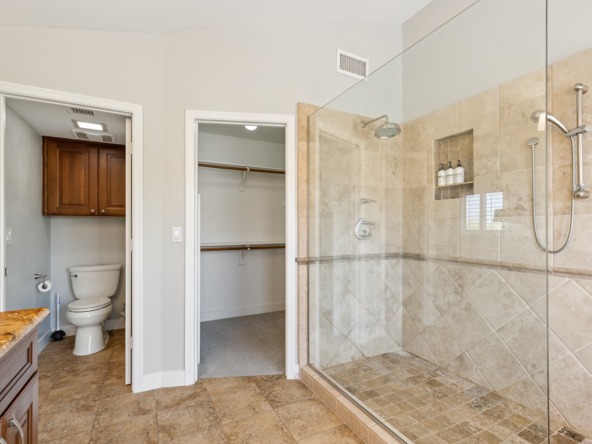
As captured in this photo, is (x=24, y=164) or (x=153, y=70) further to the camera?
(x=24, y=164)

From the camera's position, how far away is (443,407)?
1467 mm

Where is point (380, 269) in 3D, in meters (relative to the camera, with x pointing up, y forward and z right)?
(-0.29, 1.95, 0.53)

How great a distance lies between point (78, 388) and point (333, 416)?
177 centimetres

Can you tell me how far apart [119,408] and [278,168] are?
2.82m

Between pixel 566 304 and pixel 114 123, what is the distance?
3342mm

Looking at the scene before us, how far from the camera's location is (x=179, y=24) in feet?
6.98

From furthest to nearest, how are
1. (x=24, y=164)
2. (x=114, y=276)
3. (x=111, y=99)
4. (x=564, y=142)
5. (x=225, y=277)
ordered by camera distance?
(x=225, y=277) > (x=114, y=276) > (x=24, y=164) > (x=111, y=99) > (x=564, y=142)

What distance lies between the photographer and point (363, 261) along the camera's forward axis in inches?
80.5

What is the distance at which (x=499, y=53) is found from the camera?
133 cm

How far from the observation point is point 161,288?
7.39ft

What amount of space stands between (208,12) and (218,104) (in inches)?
21.9

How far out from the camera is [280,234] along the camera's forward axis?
420cm

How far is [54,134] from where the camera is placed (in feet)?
9.95

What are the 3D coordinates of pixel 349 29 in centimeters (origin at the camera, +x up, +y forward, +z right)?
(156, 256, 44)

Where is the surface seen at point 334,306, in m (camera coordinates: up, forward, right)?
(-0.59, 2.21, 0.27)

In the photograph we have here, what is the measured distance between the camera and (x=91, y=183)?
325cm

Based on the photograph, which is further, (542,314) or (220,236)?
(220,236)

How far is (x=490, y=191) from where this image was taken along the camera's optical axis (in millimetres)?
1343

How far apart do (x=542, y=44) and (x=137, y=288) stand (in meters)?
2.52

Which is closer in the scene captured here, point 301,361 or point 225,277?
point 301,361

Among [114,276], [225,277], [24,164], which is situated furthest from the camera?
[225,277]

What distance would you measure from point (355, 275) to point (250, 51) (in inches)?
69.6
